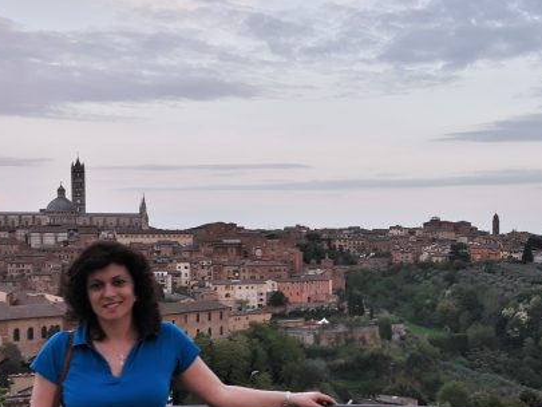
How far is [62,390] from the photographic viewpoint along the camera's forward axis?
2567 millimetres

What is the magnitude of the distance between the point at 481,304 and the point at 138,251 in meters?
74.9

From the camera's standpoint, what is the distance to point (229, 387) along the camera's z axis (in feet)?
9.46

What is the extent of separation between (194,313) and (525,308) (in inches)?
1059

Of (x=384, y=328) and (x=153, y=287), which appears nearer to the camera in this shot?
(x=153, y=287)

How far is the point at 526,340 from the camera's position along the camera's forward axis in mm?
56078

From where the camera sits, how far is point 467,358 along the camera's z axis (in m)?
57.7

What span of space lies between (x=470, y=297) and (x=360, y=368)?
26.1 metres

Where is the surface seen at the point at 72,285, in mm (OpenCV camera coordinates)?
(-644, 273, 2727)

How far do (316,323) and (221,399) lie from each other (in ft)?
231

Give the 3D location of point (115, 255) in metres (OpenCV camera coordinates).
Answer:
(-0.51, 0.17, 2.75)

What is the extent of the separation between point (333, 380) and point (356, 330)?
55.4 feet

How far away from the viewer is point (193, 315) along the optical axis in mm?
66285

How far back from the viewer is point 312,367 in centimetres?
5123

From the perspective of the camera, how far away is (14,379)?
4416 centimetres

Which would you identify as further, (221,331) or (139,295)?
(221,331)

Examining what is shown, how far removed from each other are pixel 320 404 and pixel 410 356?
178 feet

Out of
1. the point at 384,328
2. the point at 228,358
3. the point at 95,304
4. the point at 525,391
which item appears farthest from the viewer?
the point at 384,328

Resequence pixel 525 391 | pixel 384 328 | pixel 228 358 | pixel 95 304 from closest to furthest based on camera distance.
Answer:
pixel 95 304 → pixel 525 391 → pixel 228 358 → pixel 384 328

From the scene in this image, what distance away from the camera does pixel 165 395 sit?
2599mm

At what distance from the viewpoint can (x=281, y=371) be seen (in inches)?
1936

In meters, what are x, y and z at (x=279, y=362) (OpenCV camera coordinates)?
(0.50, 10.11, 51.36)
